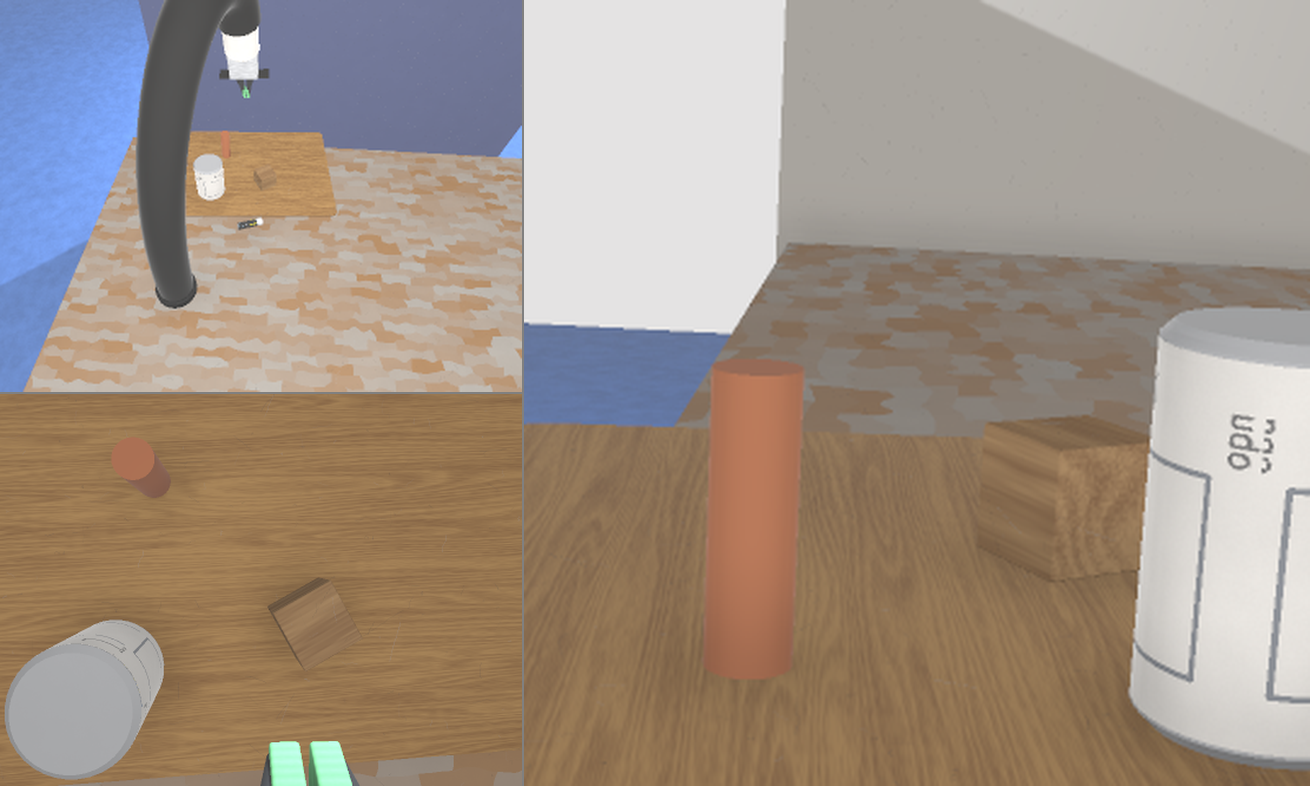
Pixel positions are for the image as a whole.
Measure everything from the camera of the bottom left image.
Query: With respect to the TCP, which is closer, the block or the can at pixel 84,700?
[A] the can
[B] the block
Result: [A] the can
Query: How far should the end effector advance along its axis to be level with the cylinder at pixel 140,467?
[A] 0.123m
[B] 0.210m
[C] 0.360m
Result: [B] 0.210m
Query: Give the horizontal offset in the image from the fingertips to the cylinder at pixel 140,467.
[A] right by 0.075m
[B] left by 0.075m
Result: [B] left by 0.075m
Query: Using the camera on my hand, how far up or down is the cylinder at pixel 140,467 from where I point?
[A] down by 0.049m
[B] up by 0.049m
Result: [B] up by 0.049m
